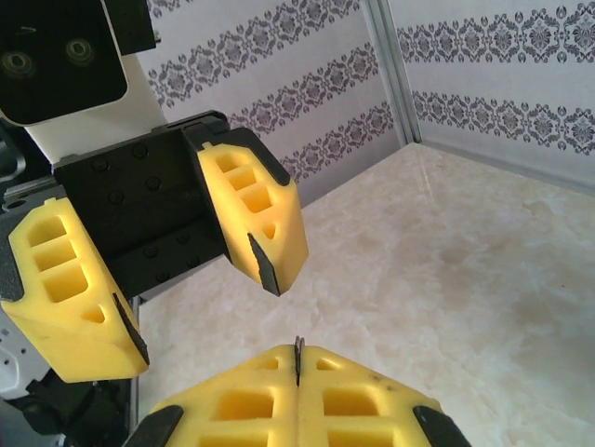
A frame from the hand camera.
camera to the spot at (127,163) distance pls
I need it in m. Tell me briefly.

Roughly 0.148m.

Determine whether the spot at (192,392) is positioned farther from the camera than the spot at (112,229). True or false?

false

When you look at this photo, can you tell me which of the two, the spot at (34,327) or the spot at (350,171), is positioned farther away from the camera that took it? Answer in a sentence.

The spot at (350,171) sits farther back.

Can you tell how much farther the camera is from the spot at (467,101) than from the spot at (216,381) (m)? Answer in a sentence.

It's 0.608m deeper.

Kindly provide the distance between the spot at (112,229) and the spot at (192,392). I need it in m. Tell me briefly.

0.110m or so.

